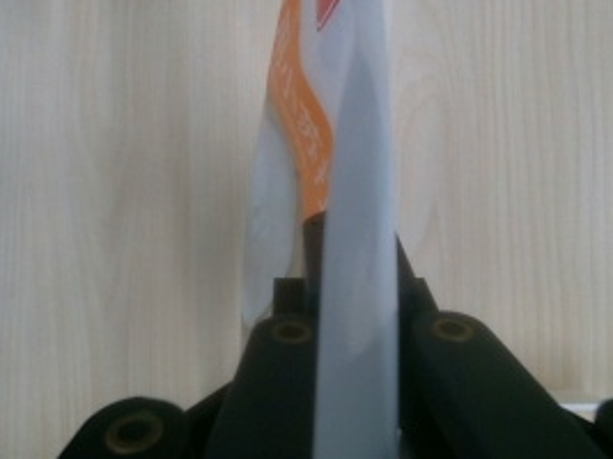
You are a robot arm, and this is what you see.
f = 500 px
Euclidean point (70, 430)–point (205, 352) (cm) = 8.7
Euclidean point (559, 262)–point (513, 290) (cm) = 3.7
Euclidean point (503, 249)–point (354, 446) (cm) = 28.1
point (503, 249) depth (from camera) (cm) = 32.3
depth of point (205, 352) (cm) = 29.5
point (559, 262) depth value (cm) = 32.9
